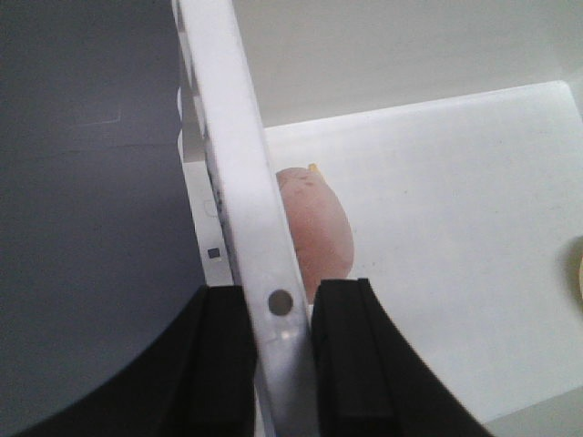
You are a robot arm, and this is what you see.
Q: Not the pixel distance, the real one: how far is the point at (319, 228) from the spot at pixel (571, 101) (centimeters)?
A: 30.7
Q: Please estimate how far the spot at pixel (536, 140) lies from the spot at pixel (551, 235). [centimeters]
A: 8.8
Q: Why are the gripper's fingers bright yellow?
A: They're actually black.
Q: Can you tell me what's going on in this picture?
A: A gripper with black fingers hovers over the edge of a white container that holds a rounded pinkish object, with a dark grey surface off to the left.
Q: Which is the more faraway one, the spot at pixel (257, 269) or the point at (319, 228)?
A: point at (319, 228)
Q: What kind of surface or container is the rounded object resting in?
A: A white, smooth-bottomed bin or drawer.
Q: Depth reading at the spot at pixel (571, 101) (centimeters)?
A: 43.4
